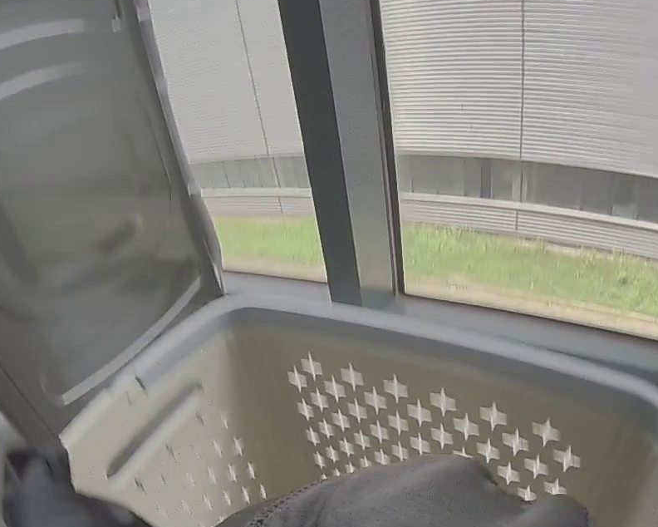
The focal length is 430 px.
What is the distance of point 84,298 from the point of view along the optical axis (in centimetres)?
50.0

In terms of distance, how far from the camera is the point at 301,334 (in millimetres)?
360

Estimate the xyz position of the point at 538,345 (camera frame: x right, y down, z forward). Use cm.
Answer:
(36.9, 13.2, 70.1)

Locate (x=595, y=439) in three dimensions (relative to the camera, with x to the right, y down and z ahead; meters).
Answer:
(0.180, 0.110, 0.241)

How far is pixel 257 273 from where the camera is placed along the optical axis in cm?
109.4

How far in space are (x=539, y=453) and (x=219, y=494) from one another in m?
0.31

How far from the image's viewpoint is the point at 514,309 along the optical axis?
30.83 inches

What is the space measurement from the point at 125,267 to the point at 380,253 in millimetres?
448

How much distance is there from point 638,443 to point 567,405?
5.4 cm

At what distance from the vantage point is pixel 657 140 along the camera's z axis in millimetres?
544

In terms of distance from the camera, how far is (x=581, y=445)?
0.823 feet

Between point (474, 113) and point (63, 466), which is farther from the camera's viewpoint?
point (474, 113)

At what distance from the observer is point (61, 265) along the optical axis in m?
0.47

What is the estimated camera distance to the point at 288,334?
1.202ft

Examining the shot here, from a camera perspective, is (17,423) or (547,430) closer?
(547,430)

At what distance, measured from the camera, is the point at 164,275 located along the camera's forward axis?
0.61 meters

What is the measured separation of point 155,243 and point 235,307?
0.28 m

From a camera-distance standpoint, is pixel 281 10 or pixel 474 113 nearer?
pixel 281 10

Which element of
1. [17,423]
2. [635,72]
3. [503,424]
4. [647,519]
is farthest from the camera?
[635,72]

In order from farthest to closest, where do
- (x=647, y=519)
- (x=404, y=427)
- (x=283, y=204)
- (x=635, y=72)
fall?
(x=283, y=204) → (x=635, y=72) → (x=404, y=427) → (x=647, y=519)

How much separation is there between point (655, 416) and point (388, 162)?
0.65 metres

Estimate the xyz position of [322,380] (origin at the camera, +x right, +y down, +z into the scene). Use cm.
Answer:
(-0.6, 10.3, 37.4)

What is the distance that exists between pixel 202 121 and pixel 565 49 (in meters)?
0.71
